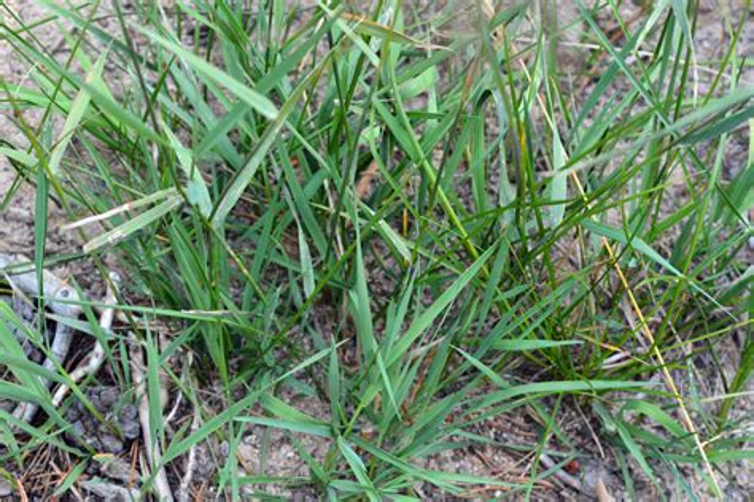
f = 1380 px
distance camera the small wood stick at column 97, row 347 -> About 883 mm
